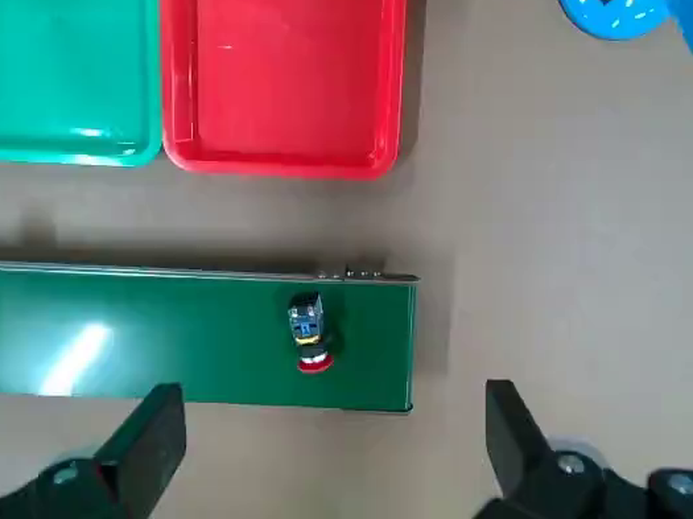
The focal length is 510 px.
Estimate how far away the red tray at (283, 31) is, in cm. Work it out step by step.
Actual span ≈ 26.0 cm
Edges: (163, 31), (403, 31)
Apparent span = 403 - 163 = 240 px
Depth = focal length * actual span / apparent span = 510 * 26.0 / 240 = 55.2 cm
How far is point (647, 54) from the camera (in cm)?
57.2
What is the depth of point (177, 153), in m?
0.57
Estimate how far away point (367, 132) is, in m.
0.59
